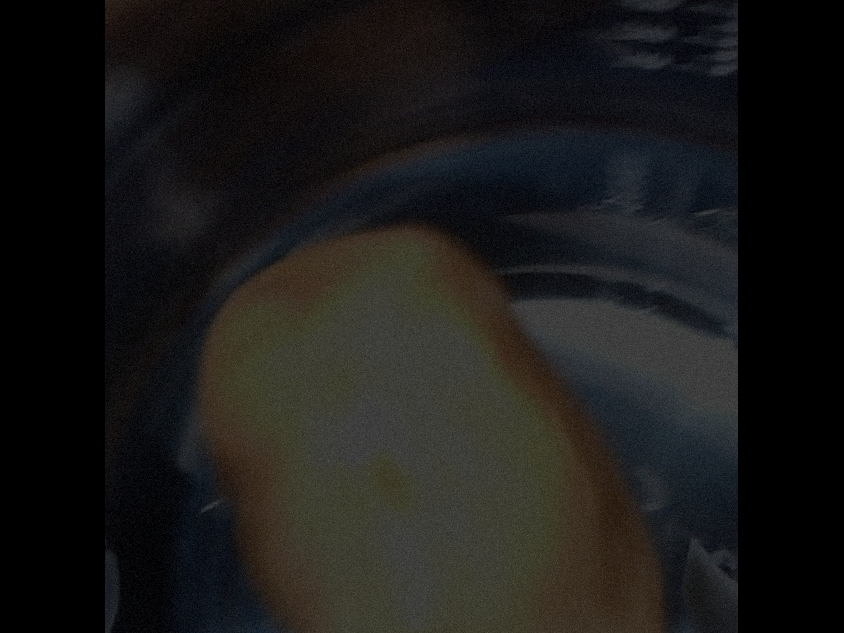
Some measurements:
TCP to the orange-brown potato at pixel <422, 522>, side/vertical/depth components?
Right 1 mm, then up 30 mm, then back 39 mm.
